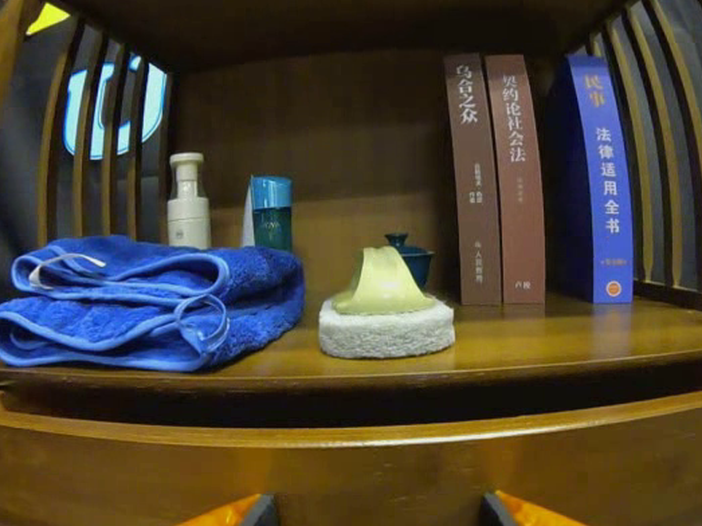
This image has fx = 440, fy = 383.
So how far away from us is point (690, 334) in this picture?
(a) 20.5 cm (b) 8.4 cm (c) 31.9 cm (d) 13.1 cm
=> a
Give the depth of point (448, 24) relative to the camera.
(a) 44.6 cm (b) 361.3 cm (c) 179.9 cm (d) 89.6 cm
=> a
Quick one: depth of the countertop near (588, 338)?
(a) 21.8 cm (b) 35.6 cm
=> a
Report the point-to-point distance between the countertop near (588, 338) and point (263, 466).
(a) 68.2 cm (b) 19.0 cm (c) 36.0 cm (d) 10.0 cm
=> b
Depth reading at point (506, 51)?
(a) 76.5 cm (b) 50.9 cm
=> b
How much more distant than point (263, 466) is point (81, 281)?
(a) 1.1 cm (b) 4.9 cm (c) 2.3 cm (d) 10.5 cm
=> d
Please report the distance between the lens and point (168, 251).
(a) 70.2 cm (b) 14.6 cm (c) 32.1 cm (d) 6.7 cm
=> c
